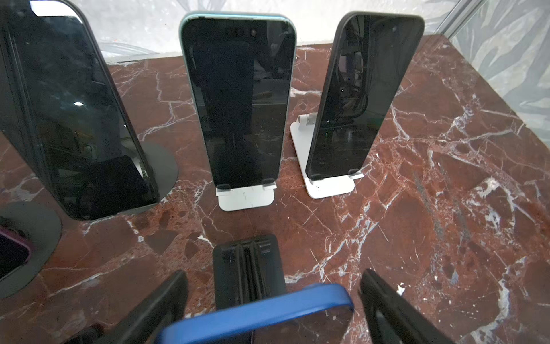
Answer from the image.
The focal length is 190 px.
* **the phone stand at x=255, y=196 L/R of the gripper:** left
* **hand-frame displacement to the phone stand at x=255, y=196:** left by 2.3 cm; down by 4.2 cm; forward by 13.2 cm
